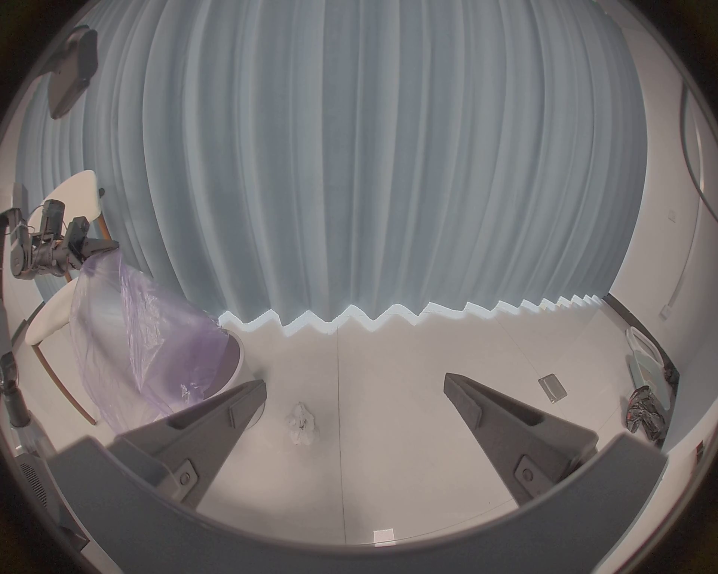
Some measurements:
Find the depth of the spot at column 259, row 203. Estimated at 50.0 centimeters.
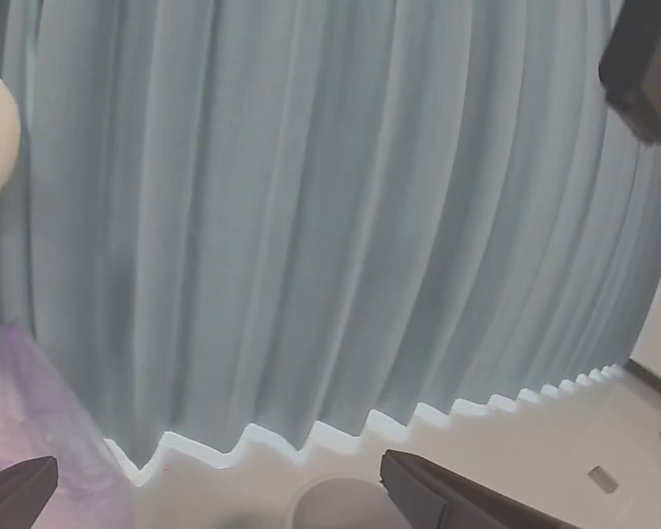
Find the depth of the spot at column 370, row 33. Estimated at 59.3 centimeters.
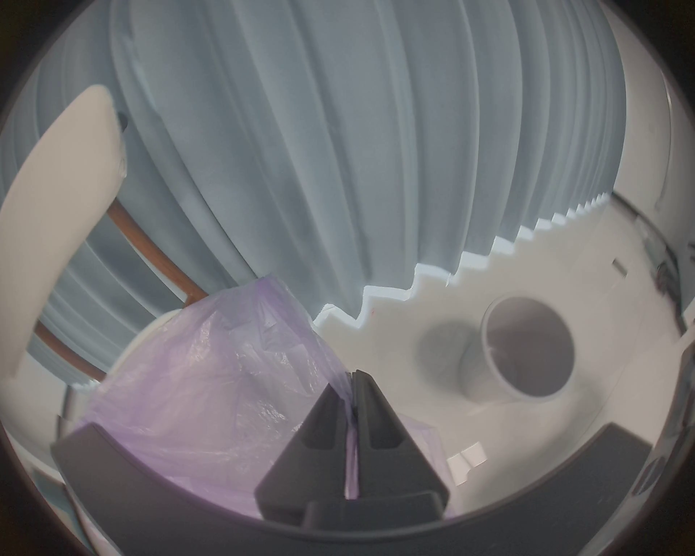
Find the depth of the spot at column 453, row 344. Estimated at 50.2 centimeters.
